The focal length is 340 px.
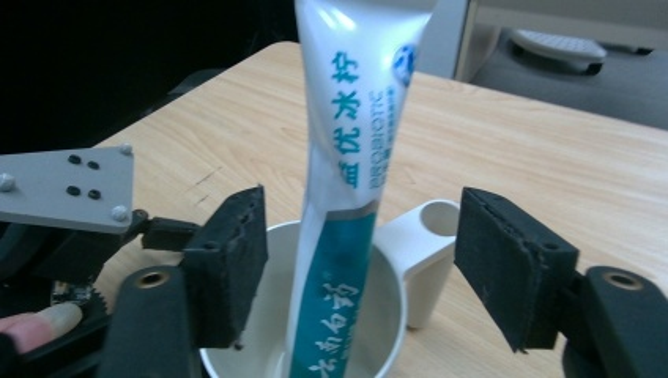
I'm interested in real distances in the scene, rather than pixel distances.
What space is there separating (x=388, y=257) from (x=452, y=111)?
0.282 meters

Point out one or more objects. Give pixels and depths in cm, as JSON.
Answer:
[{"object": "white cup", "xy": [394, 314], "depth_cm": 12.7}, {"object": "toothpaste tube", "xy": [347, 180], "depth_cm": 8.4}]

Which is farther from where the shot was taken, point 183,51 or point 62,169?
point 183,51

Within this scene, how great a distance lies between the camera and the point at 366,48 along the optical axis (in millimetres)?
73

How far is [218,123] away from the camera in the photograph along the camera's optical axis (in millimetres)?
384

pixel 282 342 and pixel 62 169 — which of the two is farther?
pixel 282 342

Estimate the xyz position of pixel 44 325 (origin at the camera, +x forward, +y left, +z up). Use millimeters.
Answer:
(125, 106, -50)

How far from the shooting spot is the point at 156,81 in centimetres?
138.5

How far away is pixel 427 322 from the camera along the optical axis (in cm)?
20.5

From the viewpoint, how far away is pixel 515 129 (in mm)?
341

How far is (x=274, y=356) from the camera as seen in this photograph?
17.8 cm

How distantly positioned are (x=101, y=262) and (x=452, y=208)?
0.519 feet

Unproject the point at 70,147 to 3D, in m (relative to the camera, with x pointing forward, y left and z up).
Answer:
(1.214, 0.941, 0.148)

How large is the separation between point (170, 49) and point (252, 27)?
34.2 centimetres

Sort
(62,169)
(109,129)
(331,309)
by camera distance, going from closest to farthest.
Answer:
1. (331,309)
2. (62,169)
3. (109,129)

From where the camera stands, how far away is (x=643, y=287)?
0.200 feet

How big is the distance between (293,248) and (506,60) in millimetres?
1829

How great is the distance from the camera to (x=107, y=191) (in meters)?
0.145
